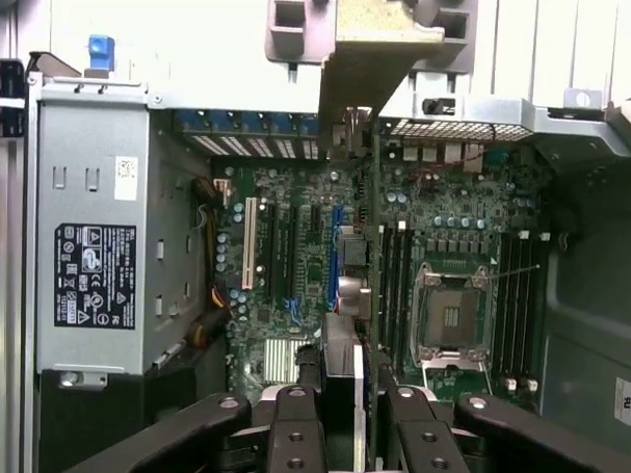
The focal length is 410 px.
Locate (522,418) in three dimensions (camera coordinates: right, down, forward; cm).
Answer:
(4.9, 4.3, 9.4)

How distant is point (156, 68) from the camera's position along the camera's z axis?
409mm

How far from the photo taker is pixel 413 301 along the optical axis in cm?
39.4

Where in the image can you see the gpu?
(353, 290)

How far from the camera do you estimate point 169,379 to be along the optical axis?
269 millimetres

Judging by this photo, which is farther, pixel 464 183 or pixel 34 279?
pixel 464 183

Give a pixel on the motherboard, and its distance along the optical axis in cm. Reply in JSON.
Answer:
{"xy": [300, 247], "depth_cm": 39.3}

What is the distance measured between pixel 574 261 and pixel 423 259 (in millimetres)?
131

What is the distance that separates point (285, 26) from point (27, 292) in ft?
1.00

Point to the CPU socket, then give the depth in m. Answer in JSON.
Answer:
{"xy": [450, 310], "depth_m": 0.394}

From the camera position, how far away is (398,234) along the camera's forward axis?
1.282 ft

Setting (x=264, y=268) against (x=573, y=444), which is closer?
(x=573, y=444)

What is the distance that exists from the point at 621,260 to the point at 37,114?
40.5 cm

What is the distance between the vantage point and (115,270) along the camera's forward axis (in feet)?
0.82

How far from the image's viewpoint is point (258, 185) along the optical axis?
0.39 m

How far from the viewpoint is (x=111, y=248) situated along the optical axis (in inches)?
9.81

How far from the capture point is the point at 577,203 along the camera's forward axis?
1.161 feet

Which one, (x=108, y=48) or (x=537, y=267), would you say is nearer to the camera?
(x=108, y=48)

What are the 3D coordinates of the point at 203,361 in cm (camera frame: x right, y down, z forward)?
(-8.4, 9.4, 30.7)

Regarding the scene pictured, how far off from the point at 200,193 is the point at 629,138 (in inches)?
11.78
